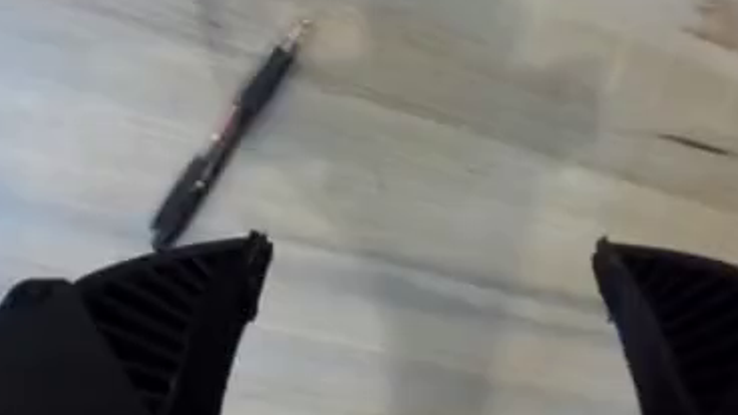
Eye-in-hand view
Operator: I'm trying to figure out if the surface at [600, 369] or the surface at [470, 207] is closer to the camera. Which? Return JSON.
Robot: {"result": "surface at [470, 207]"}
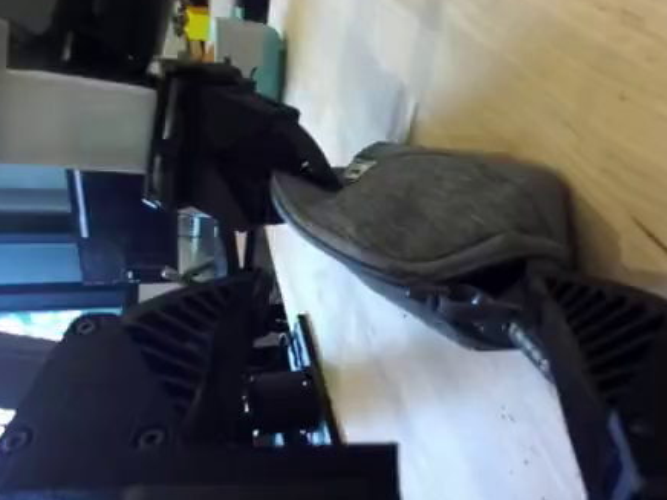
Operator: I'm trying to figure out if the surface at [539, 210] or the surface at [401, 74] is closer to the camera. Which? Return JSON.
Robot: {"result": "surface at [539, 210]"}
